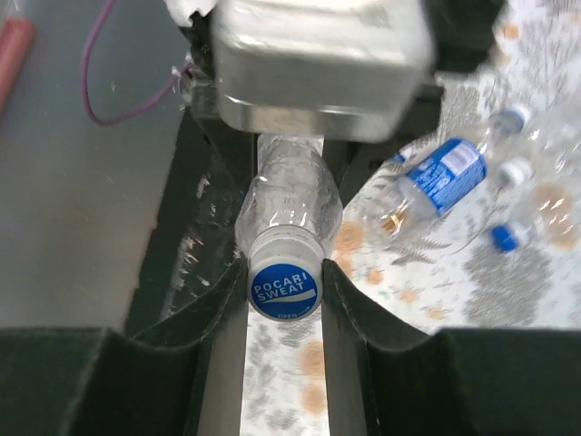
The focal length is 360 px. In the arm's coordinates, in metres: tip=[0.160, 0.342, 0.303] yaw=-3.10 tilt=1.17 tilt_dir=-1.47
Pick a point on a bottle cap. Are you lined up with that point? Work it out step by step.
Bottle cap: at (285, 254)
Going straight down, the gripper lands at: (287, 267)
Error right in the picture: about 0.002 m
Error up in the picture: about 0.002 m
Picture right, in the arm's axes = (cos(yaw), sin(yaw)) = (cos(-3.10), sin(-3.10)) = (-0.999, -0.042)
Picture up, in the arm's axes = (-sin(yaw), cos(yaw)) = (0.042, -0.999)
Move = error right * picture right + error up * picture up = 0.002 * (-0.999, -0.042) + 0.002 * (0.042, -0.999) = (-0.002, -0.002) m
Goal = tip + move = (0.160, 0.342) + (-0.002, -0.002) = (0.158, 0.340) m
Length of the move = sqrt((-0.002)^2 + (-0.002)^2) = 0.003 m
Lined up (within 0.02 m)? 0.003 < 0.02, so yes
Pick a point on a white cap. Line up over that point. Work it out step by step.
White cap: at (517, 170)
Going straight down, the gripper lands at: (287, 267)
Error right in the picture: about 0.213 m
Error up in the picture: about 0.139 m
Picture right, in the arm's axes = (cos(yaw), sin(yaw)) = (cos(-3.10), sin(-3.10)) = (-0.999, -0.042)
Picture up, in the arm's axes = (-sin(yaw), cos(yaw)) = (0.042, -0.999)
Move = error right * picture right + error up * picture up = 0.213 * (-0.999, -0.042) + 0.139 * (0.042, -0.999) = (-0.207, -0.148) m
Goal = tip + move = (0.160, 0.342) + (-0.207, -0.148) = (-0.047, 0.194) m
Length of the move = sqrt((-0.207)^2 + (-0.148)^2) = 0.254 m
Lined up before the move (within 0.02 m)? 0.254 >= 0.02, so no
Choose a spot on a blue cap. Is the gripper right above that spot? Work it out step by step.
Blue cap: at (503, 236)
Going straight down, the gripper lands at: (287, 267)
Error right in the picture: about 0.194 m
Error up in the picture: about 0.071 m
Picture right, in the arm's axes = (cos(yaw), sin(yaw)) = (cos(-3.10), sin(-3.10)) = (-0.999, -0.042)
Picture up, in the arm's axes = (-sin(yaw), cos(yaw)) = (0.042, -0.999)
Move = error right * picture right + error up * picture up = 0.194 * (-0.999, -0.042) + 0.071 * (0.042, -0.999) = (-0.191, -0.079) m
Goal = tip + move = (0.160, 0.342) + (-0.191, -0.079) = (-0.031, 0.263) m
Length of the move = sqrt((-0.191)^2 + (-0.079)^2) = 0.207 m
Lined up (within 0.02 m)? 0.207 >= 0.02, so no
